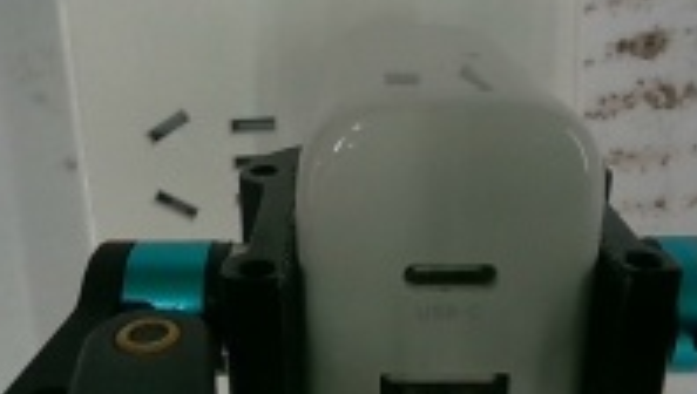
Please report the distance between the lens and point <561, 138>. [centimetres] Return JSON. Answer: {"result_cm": 7.6}
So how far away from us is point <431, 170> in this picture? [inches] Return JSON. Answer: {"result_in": 3.0}
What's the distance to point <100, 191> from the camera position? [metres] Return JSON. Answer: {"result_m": 0.130}
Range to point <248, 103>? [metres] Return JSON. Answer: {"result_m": 0.127}
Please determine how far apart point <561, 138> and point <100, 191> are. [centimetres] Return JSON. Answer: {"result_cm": 8.4}
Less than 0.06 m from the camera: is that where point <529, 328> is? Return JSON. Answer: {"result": false}
